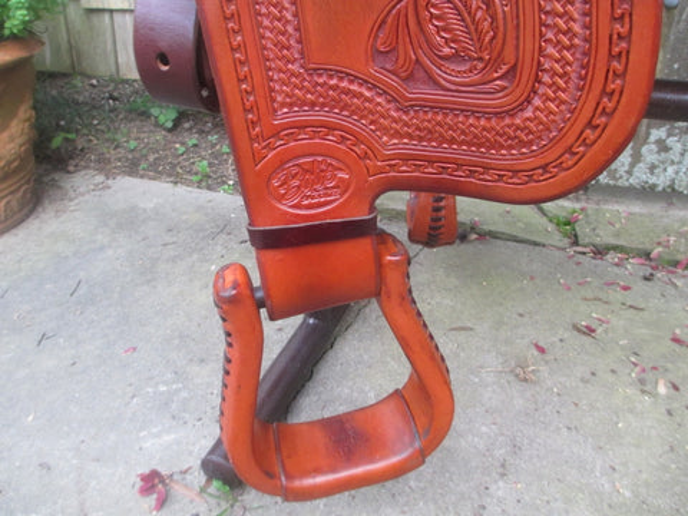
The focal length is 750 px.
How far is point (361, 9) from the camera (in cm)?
41.1
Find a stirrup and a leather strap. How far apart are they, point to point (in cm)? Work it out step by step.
Stirrup: at (346, 433), depth: about 54.6 cm
Leather strap: at (311, 232), depth: about 44.9 cm
Gap in the image plane: about 14.5 cm
Depth gap = 54.6 - 44.9 = 9.7 cm
Total distance = sqrt(gap in the image plane^2 + depth gap^2) = sqrt(14.5^2 + 9.7^2) = 17.4 cm
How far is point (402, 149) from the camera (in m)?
0.44
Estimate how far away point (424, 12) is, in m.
0.41
